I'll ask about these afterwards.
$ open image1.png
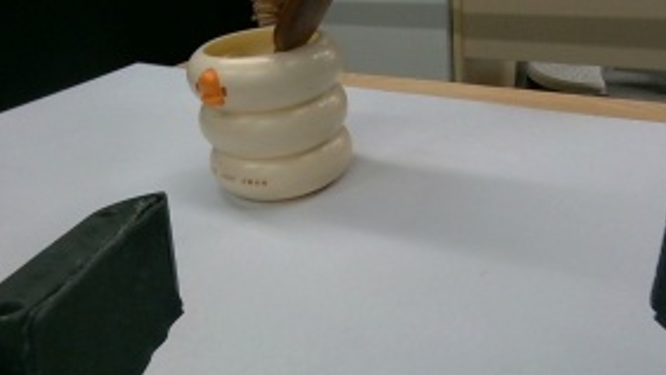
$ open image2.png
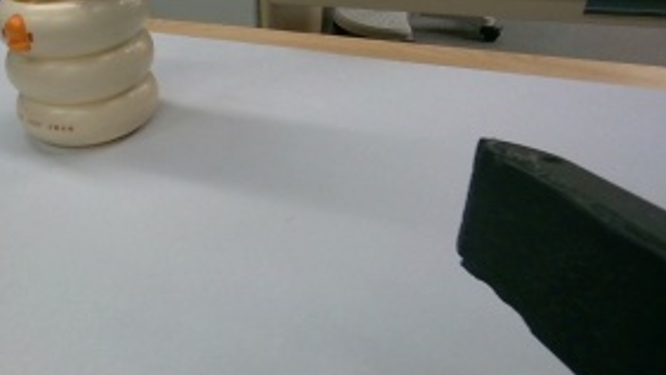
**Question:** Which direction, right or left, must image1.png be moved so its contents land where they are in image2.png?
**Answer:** left

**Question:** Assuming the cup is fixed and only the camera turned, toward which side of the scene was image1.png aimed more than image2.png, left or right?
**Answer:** left

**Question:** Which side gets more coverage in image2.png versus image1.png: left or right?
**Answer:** right

